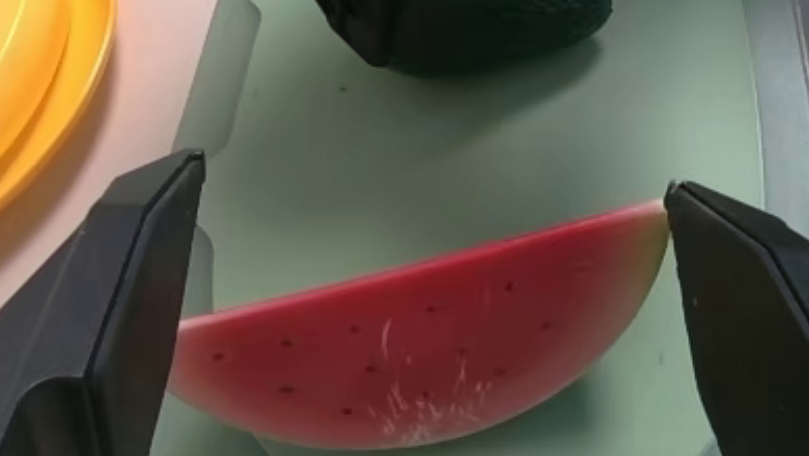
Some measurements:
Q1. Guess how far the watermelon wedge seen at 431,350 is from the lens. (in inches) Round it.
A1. 7 in.

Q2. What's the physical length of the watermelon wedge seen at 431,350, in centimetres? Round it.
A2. 10 cm.

